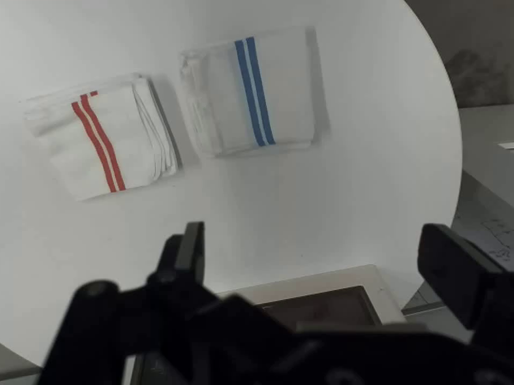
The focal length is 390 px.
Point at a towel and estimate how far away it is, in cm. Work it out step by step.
Pixel: (97, 126)
Opposite edges: (46, 153), (164, 121)
Apparent size = √((164 − 46)² + (153 − 121)²) = 122 px
Actual size ≈ 17.8 cm
Depth = focal length × actual size ÷ apparent size = 390 × 17.8 ÷ 122 = 56.9 cm
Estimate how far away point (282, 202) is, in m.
0.65
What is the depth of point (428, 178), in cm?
64.7
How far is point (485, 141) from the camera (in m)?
1.11
